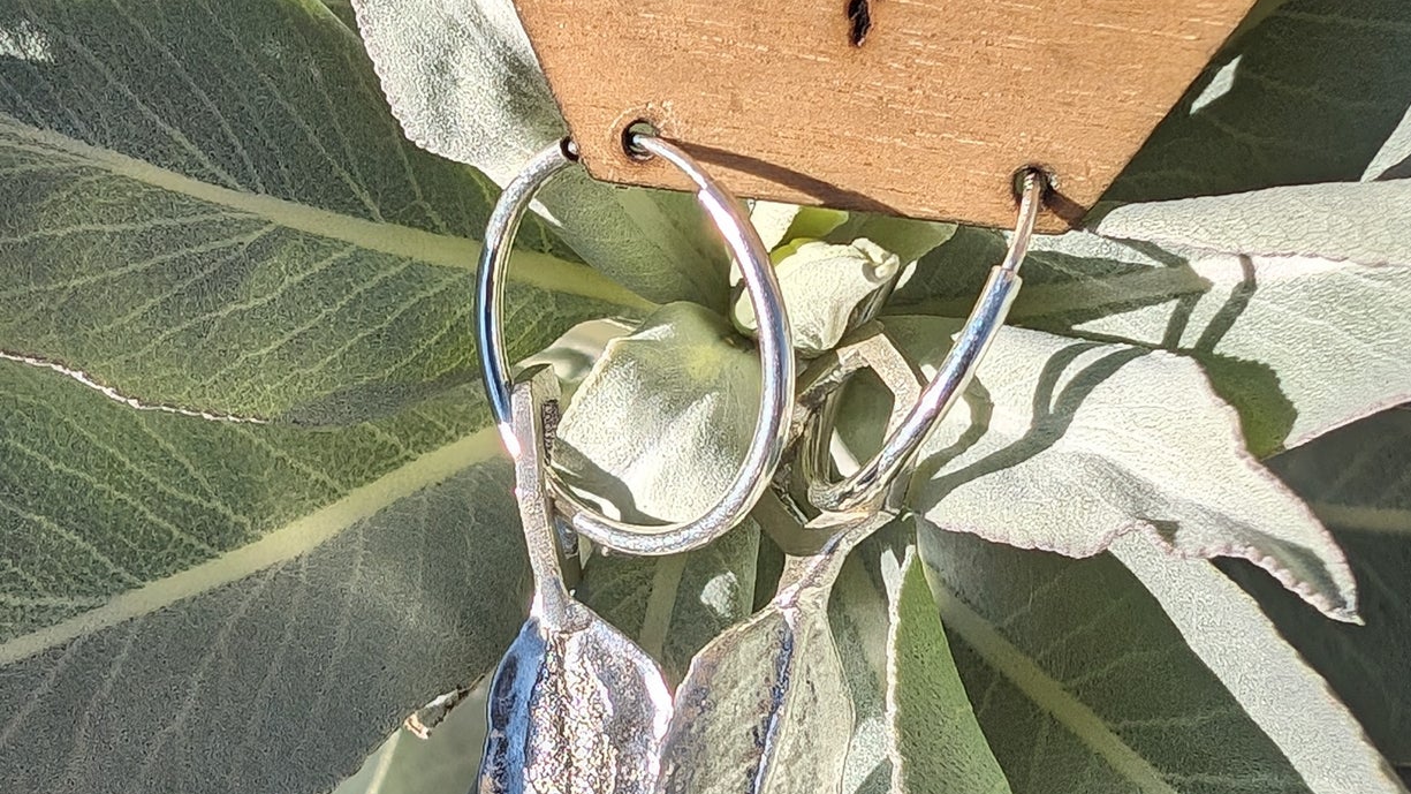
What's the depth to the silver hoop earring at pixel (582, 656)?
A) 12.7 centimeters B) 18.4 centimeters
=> A
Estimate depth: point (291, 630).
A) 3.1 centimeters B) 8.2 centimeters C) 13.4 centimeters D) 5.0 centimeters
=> C
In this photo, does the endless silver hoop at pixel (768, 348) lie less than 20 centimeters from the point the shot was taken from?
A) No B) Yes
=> B
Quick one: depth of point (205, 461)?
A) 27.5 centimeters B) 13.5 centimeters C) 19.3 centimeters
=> B
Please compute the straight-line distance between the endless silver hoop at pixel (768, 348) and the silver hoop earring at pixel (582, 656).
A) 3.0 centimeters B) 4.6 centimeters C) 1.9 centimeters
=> C
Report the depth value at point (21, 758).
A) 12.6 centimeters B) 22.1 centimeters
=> A
